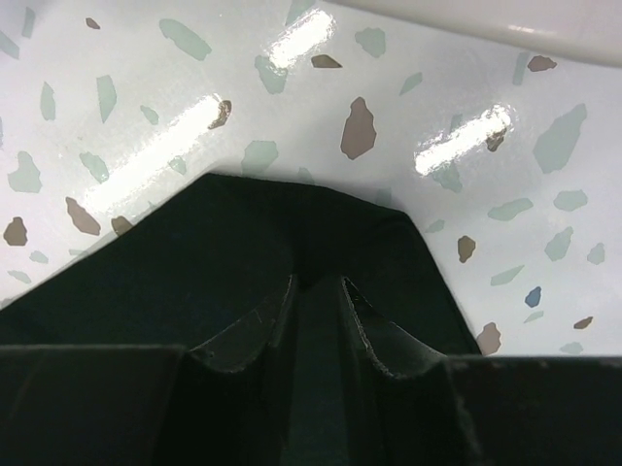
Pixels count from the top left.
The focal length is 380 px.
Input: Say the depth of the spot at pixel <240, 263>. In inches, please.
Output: Approx. 7.1 in
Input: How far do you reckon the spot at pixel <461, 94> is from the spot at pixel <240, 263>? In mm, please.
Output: Approx. 117 mm
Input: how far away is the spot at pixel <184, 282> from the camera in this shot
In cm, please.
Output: Approx. 19.0 cm
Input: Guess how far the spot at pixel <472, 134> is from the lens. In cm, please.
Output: Approx. 14.0 cm
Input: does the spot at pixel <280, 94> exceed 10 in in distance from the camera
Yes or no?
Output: No
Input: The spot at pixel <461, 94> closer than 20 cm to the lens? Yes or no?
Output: Yes
